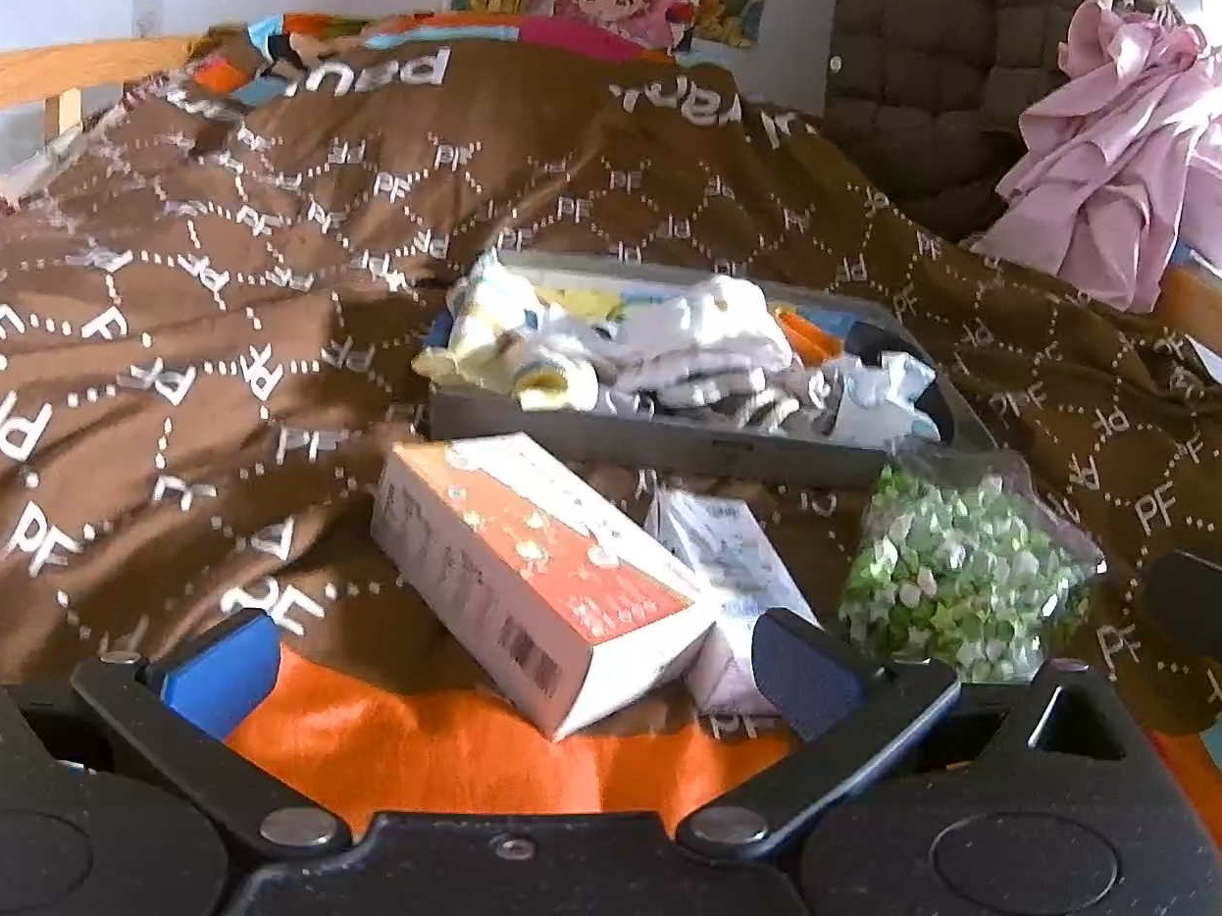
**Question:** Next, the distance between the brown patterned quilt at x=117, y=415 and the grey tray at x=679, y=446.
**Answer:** 28.4 centimeters

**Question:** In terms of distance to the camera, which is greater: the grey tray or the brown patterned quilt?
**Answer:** the grey tray

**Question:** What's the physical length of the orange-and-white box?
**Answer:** 13.9 centimeters

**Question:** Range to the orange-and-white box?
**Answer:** 24.0 centimeters

